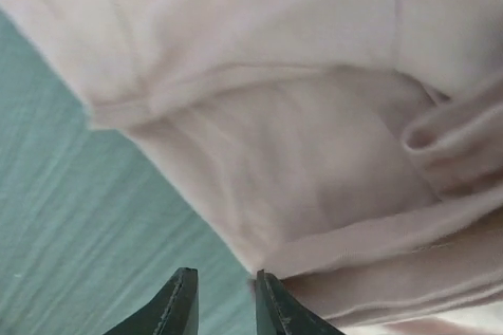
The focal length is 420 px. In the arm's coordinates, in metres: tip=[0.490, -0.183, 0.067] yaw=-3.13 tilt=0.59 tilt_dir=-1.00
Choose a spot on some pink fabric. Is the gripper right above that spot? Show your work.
Pink fabric: at (284, 93)
Going straight down, the gripper lands at: (252, 242)
Offset right in the image: about 0.012 m
Offset up in the image: about 0.062 m
Image right, in the arm's axes = (cos(yaw), sin(yaw)) = (cos(-3.13), sin(-3.13)) = (-1.000, -0.012)
Image up, in the arm's axes = (-sin(yaw), cos(yaw)) = (0.012, -1.000)
Move = offset right * image right + offset up * image up = 0.012 * (-1.000, -0.012) + 0.062 * (0.012, -1.000) = (-0.011, -0.062) m
Goal = tip + move = (0.490, -0.183) + (-0.011, -0.062) = (0.479, -0.245) m
Length of the move = sqrt((-0.011)^2 + (-0.062)^2) = 0.063 m
Lined up (within 0.02 m)? 0.063 >= 0.02, so no
